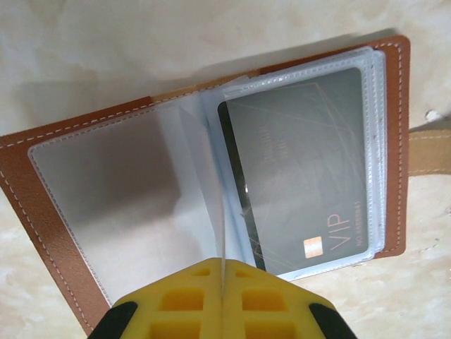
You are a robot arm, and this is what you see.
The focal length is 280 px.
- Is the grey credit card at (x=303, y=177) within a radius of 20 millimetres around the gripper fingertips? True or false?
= False.
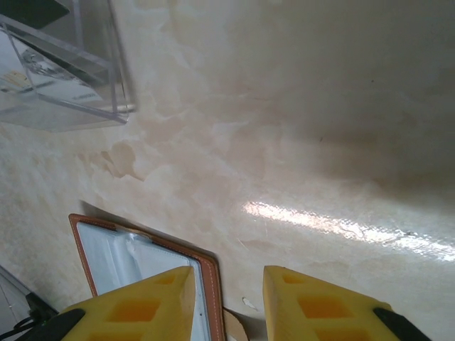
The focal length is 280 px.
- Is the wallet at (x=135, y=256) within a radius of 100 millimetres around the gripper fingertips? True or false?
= False.
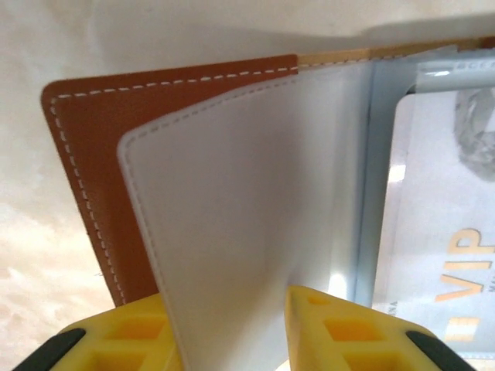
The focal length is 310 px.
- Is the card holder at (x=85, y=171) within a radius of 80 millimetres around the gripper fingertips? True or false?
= True.
